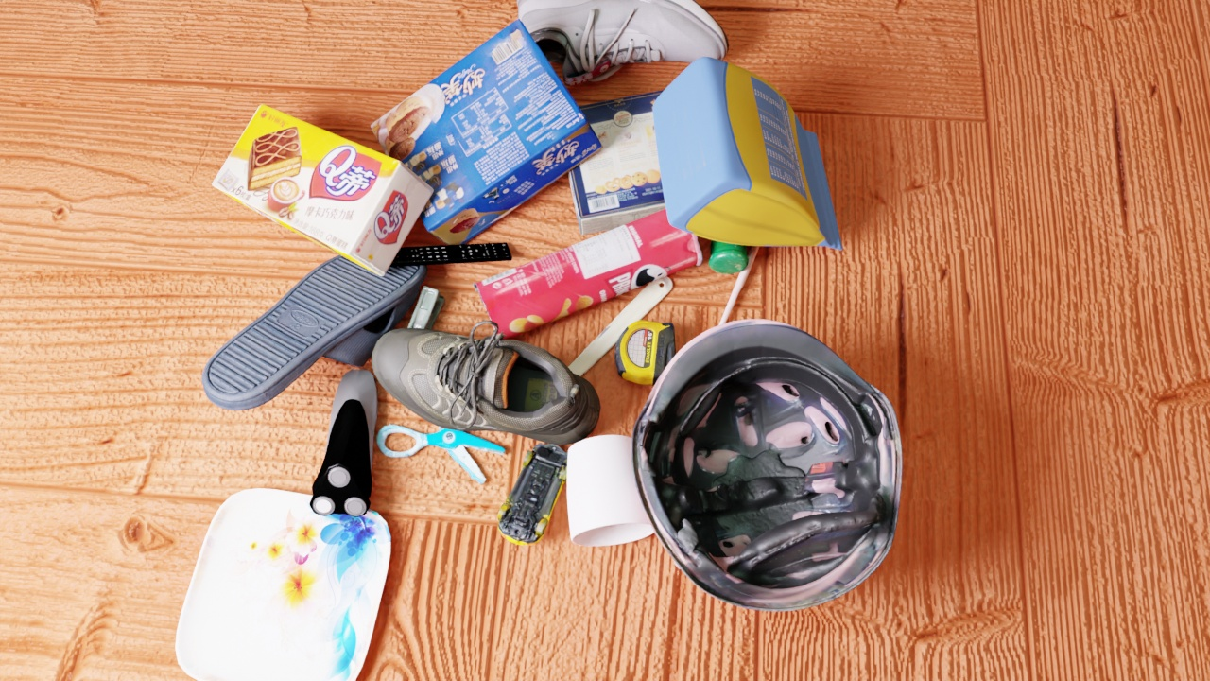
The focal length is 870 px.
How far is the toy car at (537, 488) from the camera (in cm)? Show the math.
Edges: (557, 445), (511, 542)
Real span across the view ≈ 10.6 cm
Span in pixels = √((557 − 511)² + (542 − 445)²) = 107 px
Distance from the camera = focal length × real span ÷ span in pixels = 870 × 10.6 ÷ 107 = 86.2 cm
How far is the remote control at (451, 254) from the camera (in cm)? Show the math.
Edges: (394, 257), (511, 252)
Real span across the view ≈ 12.6 cm
Span in pixels = √((511 − 394)² + (257 − 252)²) = 117 px
Distance from the camera = focal length × real span ÷ span in pixels = 870 × 12.6 ÷ 117 = 93.7 cm
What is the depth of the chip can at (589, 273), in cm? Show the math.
Edges: (488, 315), (693, 235)
Real span across the view ≈ 23.2 cm
Span in pixels = √((693 − 488)² + (315 − 235)²) = 220 px
Distance from the camera = focal length × real span ÷ span in pixels = 870 × 23.2 ÷ 220 = 91.7 cm
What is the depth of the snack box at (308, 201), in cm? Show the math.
Edges: (237, 140), (410, 230)
Real span across the view ≈ 20.8 cm
Span in pixels = √((410 − 237)² + (230 − 140)²) = 195 px
Distance from the camera = focal length × real span ÷ span in pixels = 870 × 20.8 ÷ 195 = 92.8 cm
